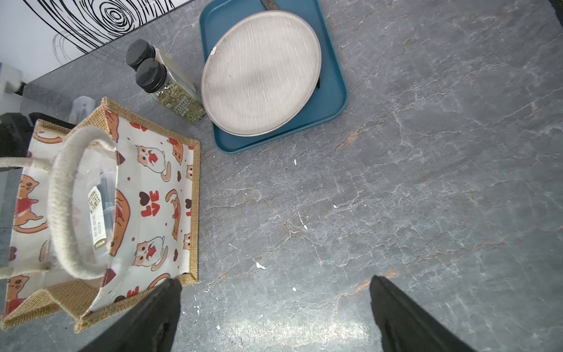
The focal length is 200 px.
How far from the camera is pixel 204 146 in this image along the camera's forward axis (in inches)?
13.85

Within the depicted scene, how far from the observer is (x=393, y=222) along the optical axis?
0.807 ft

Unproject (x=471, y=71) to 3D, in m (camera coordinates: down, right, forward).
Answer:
(-0.123, 0.249, 0.250)

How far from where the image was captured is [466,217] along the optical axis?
226 mm

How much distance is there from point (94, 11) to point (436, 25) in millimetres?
705

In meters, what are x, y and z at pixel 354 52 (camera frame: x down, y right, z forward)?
(-0.173, 0.121, 0.299)

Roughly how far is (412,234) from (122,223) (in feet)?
1.052

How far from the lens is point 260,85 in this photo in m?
0.324

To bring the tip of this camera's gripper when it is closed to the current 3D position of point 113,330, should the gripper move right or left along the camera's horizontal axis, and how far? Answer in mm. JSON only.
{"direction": "left", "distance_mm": 53}

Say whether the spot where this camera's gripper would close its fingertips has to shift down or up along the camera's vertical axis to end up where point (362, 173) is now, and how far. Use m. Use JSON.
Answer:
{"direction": "up", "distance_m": 0.053}

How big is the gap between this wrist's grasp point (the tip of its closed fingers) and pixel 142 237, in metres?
0.193

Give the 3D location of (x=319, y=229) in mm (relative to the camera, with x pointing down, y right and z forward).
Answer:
(69, 60, 270)

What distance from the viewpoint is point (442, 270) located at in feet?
0.733

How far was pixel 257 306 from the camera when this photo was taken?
0.907 ft

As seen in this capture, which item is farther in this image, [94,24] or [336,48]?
[94,24]

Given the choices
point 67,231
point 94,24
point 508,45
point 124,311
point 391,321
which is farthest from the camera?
point 94,24

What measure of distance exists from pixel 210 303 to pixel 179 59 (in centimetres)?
43.3

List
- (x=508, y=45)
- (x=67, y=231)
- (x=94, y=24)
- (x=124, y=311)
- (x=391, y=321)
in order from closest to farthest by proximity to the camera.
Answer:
(x=391, y=321)
(x=67, y=231)
(x=508, y=45)
(x=124, y=311)
(x=94, y=24)

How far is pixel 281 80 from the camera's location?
0.314 meters

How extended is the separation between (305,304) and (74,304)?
0.802ft

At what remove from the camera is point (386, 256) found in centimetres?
24.2

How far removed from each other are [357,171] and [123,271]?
29.0 cm

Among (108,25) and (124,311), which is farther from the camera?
(108,25)

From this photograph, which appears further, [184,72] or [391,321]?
[184,72]

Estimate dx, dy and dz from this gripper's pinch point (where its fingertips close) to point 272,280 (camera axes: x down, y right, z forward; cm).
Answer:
(8.7, -0.5, 18.1)

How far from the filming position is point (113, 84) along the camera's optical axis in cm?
46.0

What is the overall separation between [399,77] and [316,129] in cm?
12.9
